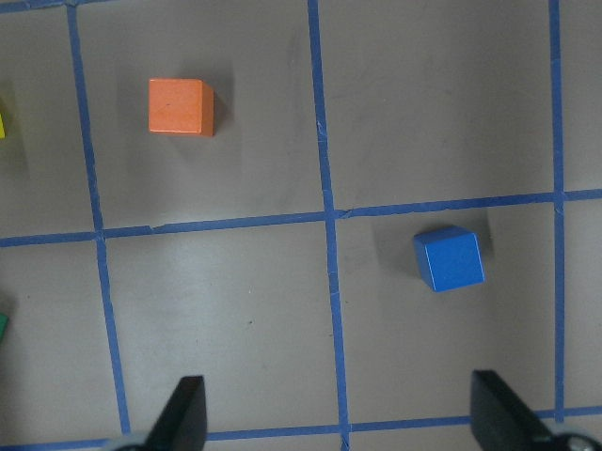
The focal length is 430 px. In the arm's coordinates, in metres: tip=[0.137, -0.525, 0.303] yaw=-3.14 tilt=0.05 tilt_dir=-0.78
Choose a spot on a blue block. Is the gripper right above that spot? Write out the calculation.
Blue block: pixel (448, 254)
Spot straight below the gripper: (324, 262)
Error right in the image ≈ 0.115 m
Error up in the image ≈ 0.014 m
Image right, in the arm's axes = (cos(yaw), sin(yaw)) = (cos(-3.14), sin(-3.14)) = (-1.000, -0.002)
Image up, in the arm's axes = (-sin(yaw), cos(yaw)) = (0.002, -1.000)
Move = error right × image right + error up × image up = 0.115 × (-1.000, -0.002) + 0.014 × (0.002, -1.000) = (-0.115, -0.014) m
New position = tip + move = (0.137, -0.525) + (-0.115, -0.014) = (0.022, -0.539) m
Distance to move = √((-0.115)² + (-0.014)²) = 0.116 m
Lined up (within 0.02 m)? 0.116 ≥ 0.02, so no
